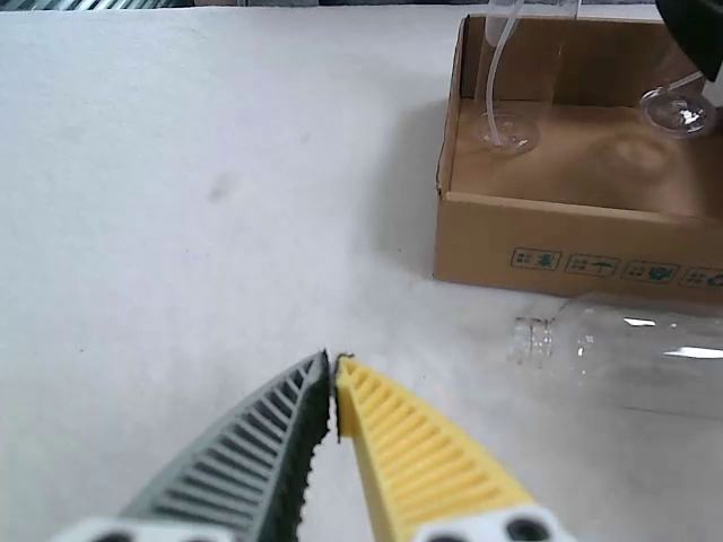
1. Which object has the greater depth, the uncapped bottle located at 621,351 or the counter located at 171,226?
(A) the counter (B) the uncapped bottle
A
2. Which is farther out, the spot at 450,302 or the cardboard box located at 542,232?
(A) the spot at 450,302 (B) the cardboard box located at 542,232
A
3. The spot at 481,175 nearer to the lens than the spot at 282,496?
(A) No (B) Yes
A
4. When you look at this picture and think about how far things are from the camera, which would you say is nearer, the spot at 435,167 or the spot at 189,347?
(A) the spot at 189,347 (B) the spot at 435,167
A
5. What's the distance from my viewpoint to the spot at 704,207?
(A) 26 mm (B) 126 mm (C) 277 mm (D) 57 mm
C
